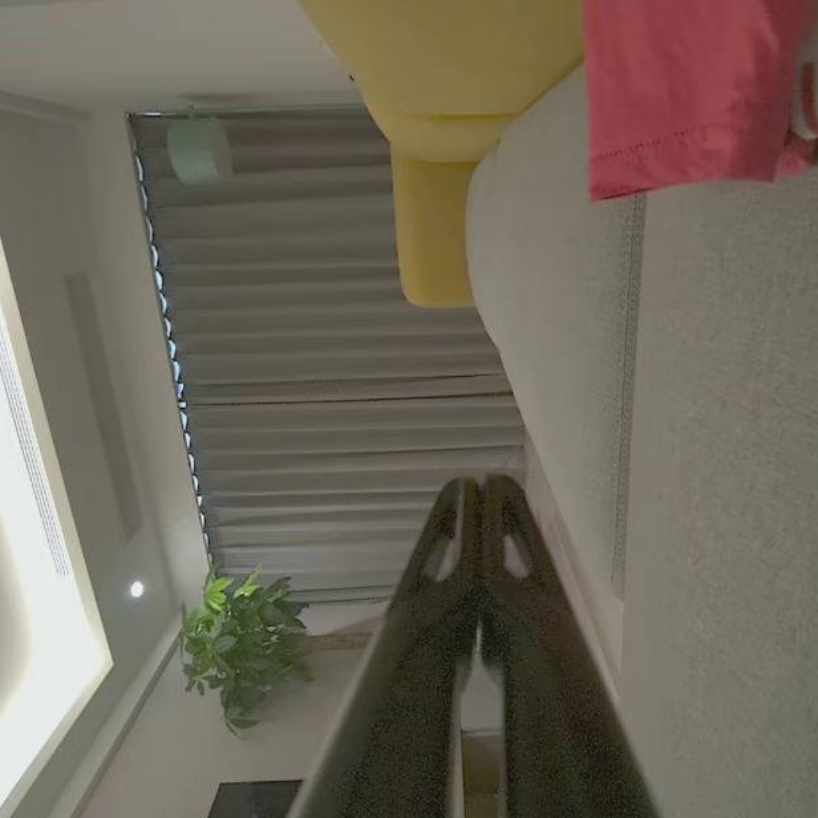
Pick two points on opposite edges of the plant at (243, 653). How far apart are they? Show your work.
Actual size: about 72.0 cm
Opposite edges: (237, 587), (251, 725)
Size in pixels = sqrt((251 - 237)^2 + (725 - 587)^2) = 139 px
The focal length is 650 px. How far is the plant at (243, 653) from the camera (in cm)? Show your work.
Distance = focal length * actual size / size in pixels = 650 * 72.0 / 139 = 336.7 cm
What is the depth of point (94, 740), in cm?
309.9
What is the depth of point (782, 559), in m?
0.21
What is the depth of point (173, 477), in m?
3.95
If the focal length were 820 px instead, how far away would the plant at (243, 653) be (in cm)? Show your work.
Distance = focal length * actual size / size in pixels = 820 * 72.0 / 139 = 424.7 cm
